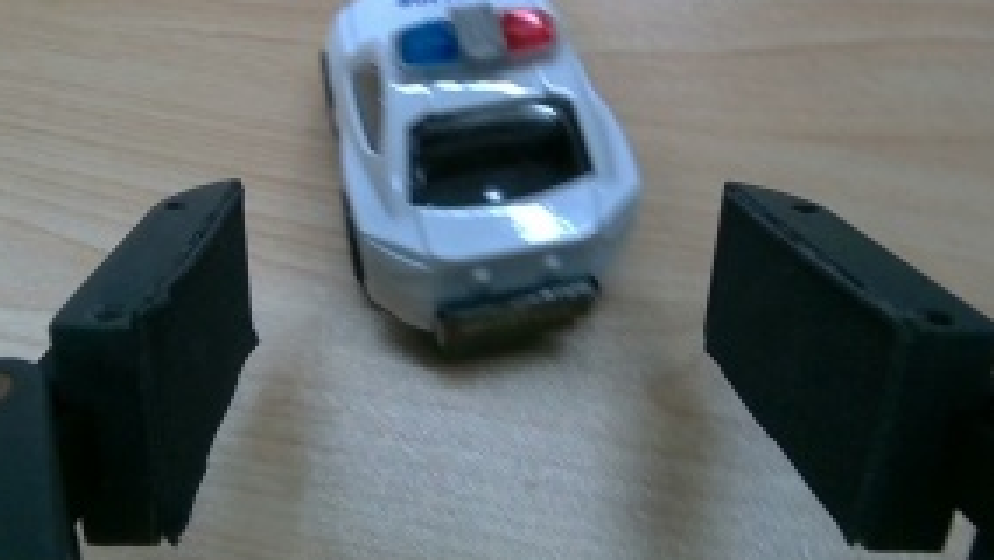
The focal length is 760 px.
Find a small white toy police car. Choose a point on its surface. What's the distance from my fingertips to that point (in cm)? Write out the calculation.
Where the fingertips would meet: pixel (475, 236), depth ≈ 11.2 cm
Small white toy police car: pixel (484, 155), depth ≈ 10.0 cm
Forward = object depth - fingertip depth = 10.0 - 11.2 = -1.2 cm
Right of the fingertips ≈ 0.0 cm
Down from the fingertips ≈ -1.1 cm
Total distance = √(forward² + right² + down²) = √((-1.2)² + 0.0² + (-1.1)²) = 1.6 cm
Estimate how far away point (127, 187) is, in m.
0.132
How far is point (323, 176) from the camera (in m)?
0.133
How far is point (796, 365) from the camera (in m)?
0.078
